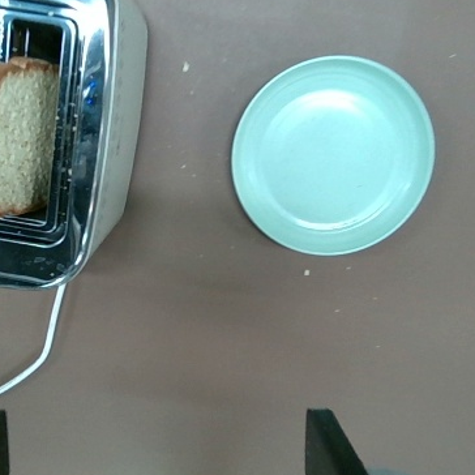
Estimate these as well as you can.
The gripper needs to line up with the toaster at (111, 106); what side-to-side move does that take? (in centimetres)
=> left: 4.6 centimetres
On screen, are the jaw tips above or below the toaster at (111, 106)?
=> below
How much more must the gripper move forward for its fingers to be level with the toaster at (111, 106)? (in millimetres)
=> 202 millimetres
